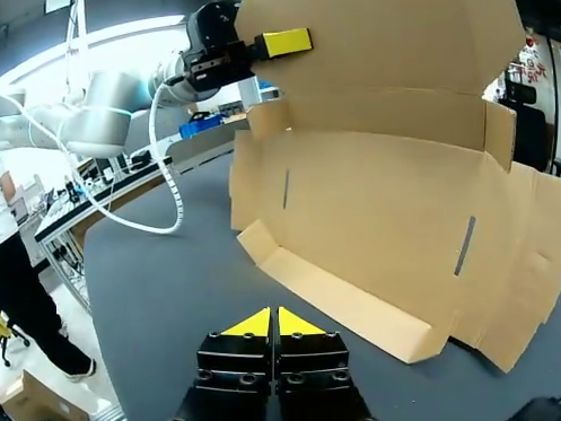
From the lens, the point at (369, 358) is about 14 cm away.
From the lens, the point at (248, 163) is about 29 cm away.
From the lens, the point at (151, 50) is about 245 cm away.
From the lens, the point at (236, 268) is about 27 cm away.
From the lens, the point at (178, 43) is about 270 cm away.
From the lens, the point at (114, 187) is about 108 cm away.
